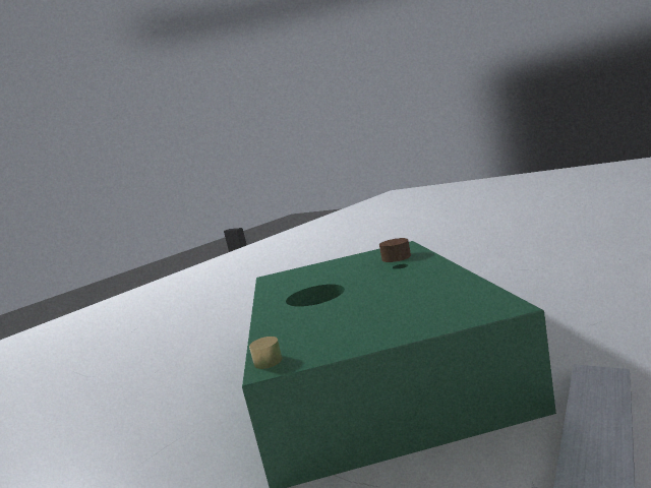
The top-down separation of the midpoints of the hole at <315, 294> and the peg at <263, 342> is 9.6cm.
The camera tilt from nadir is 79 deg.
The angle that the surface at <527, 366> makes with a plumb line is 0 deg.
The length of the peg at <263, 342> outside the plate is 1.0cm.
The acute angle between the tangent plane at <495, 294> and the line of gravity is 90 deg.
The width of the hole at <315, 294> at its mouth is 4.3cm.
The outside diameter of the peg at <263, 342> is 1.4cm.
